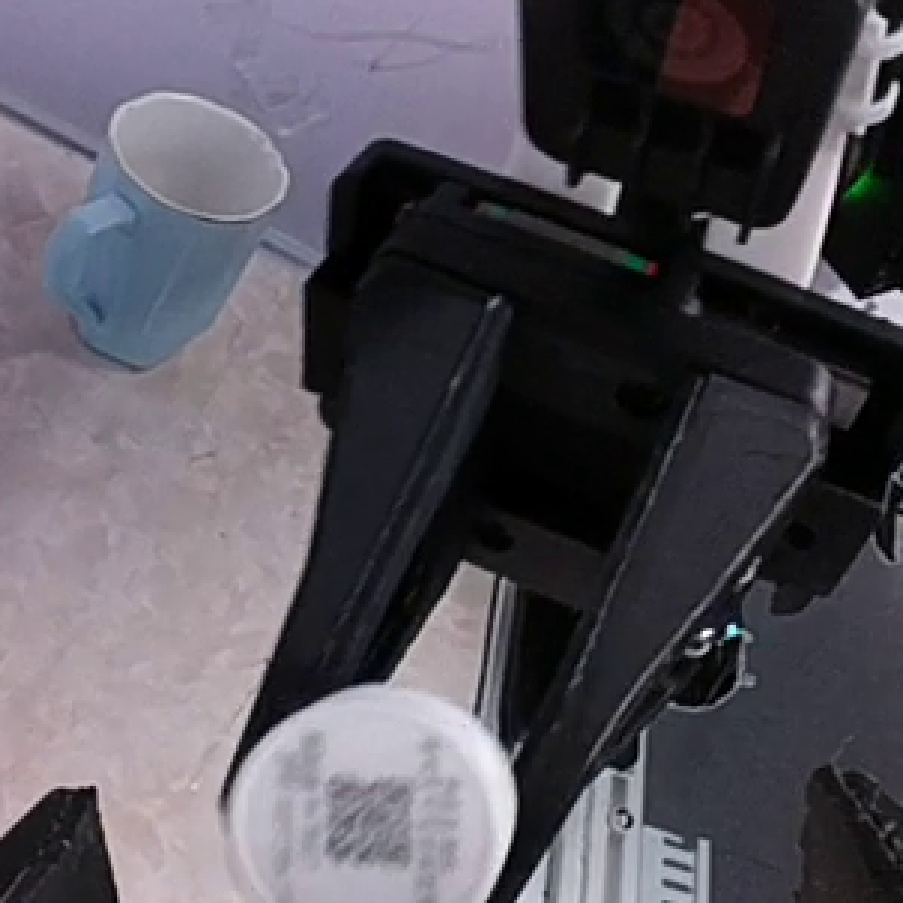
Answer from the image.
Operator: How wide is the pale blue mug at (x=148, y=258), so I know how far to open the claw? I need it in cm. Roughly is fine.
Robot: Maybe 7 cm.
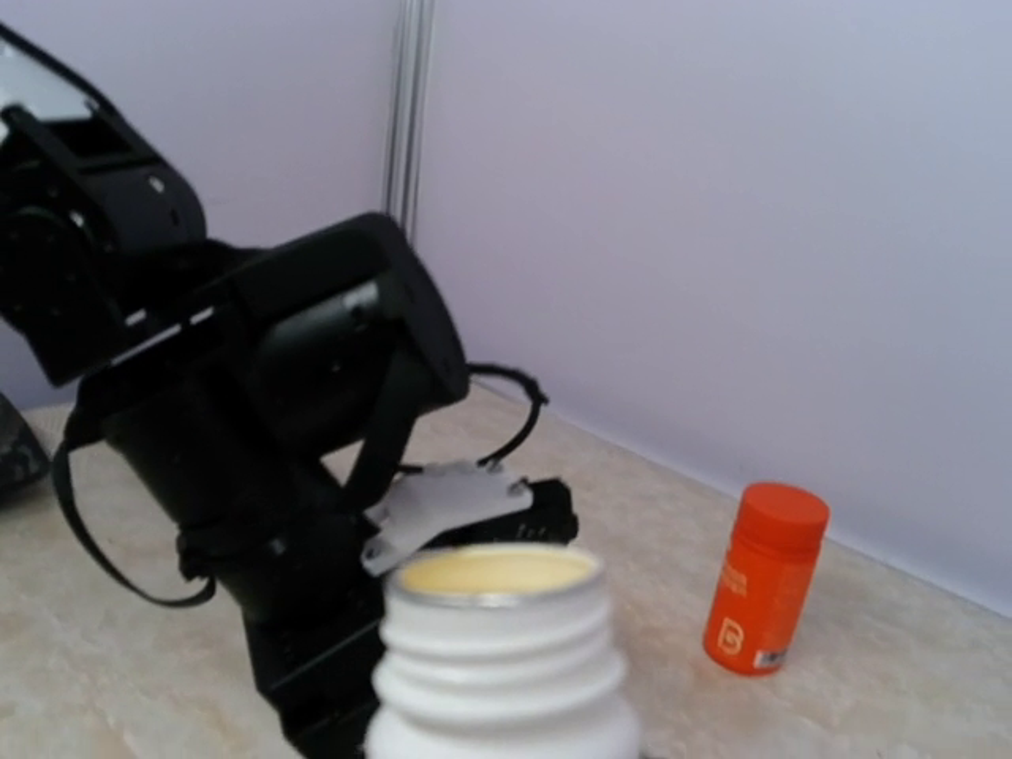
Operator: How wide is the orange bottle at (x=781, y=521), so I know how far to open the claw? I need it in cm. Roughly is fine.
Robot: Maybe 5 cm.
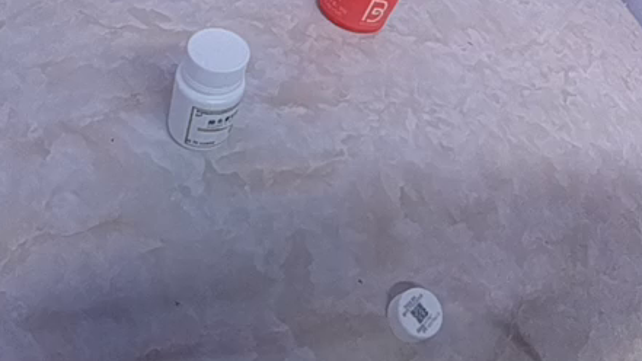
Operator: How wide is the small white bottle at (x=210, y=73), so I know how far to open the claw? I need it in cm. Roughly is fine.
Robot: Maybe 3 cm.
